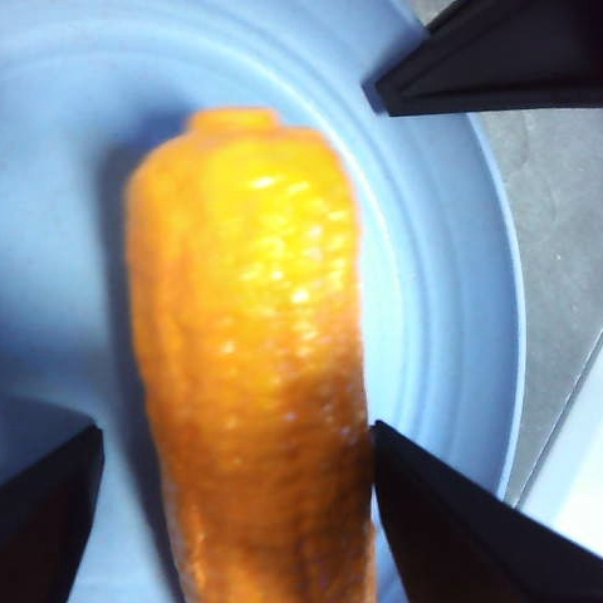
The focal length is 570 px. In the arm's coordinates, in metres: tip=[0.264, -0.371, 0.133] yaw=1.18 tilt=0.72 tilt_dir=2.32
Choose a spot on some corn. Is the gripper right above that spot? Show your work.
Corn: at (254, 376)
Going straight down, the gripper lands at: (242, 439)
Error right in the image ≈ -0.006 m (measured parallel to the ground, though from here the point appears right of the landing spot)
Error up in the image ≈ 0.010 m
Image right, in the arm's axes = (cos(yaw), sin(yaw)) = (cos(1.18), sin(1.18)) = (0.381, 0.925)
Image up, in the arm's axes = (-sin(yaw), cos(yaw)) = (-0.925, 0.381)
Move = error right * image right + error up * image up = -0.006 * (0.381, 0.925) + 0.010 * (-0.925, 0.381) = (-0.012, -0.002) m
Target = tip + move = (0.264, -0.371) + (-0.012, -0.002) = (0.252, -0.373) m
Length of the move = sqrt((-0.012)^2 + (-0.002)^2) = 0.012 m
Lined up (within 0.02 m)? 0.012 < 0.02, so yes
